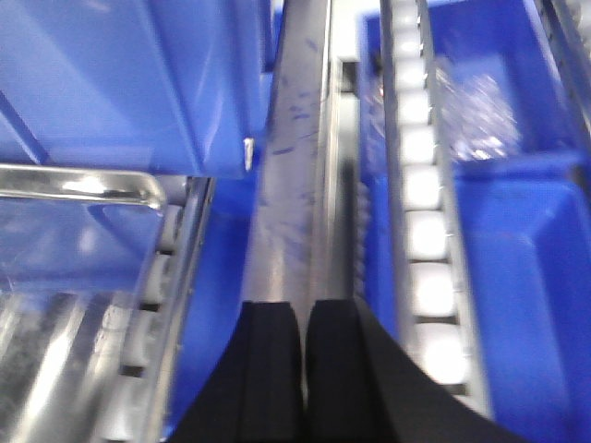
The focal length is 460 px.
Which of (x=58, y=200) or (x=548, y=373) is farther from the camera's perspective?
(x=548, y=373)

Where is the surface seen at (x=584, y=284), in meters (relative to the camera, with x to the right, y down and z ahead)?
(0.435, 0.118, 0.691)

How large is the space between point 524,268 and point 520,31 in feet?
1.548

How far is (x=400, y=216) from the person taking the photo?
28.5 cm

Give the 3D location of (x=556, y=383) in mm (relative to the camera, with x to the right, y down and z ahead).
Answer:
(412, 280, 726)

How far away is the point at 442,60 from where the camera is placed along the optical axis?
96.7 cm

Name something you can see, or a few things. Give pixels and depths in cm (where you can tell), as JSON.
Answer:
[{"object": "silver tray", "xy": [75, 240]}, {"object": "white roller track", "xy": [420, 232], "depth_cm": 27.3}, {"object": "steel divider", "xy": [295, 166], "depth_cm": 27.5}, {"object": "blue bin", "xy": [526, 232], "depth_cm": 85.7}]

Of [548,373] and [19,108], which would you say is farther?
[548,373]

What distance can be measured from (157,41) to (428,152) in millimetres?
185

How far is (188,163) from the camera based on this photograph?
0.947 ft

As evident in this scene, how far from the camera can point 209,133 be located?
0.272 meters

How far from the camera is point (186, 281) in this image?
0.964 feet

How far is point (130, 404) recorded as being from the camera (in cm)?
24.7

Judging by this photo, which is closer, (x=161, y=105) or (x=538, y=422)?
(x=161, y=105)

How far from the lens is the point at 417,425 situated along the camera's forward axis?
0.065 metres

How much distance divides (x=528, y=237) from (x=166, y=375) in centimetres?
77.2

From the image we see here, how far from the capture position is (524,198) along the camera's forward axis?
780 mm
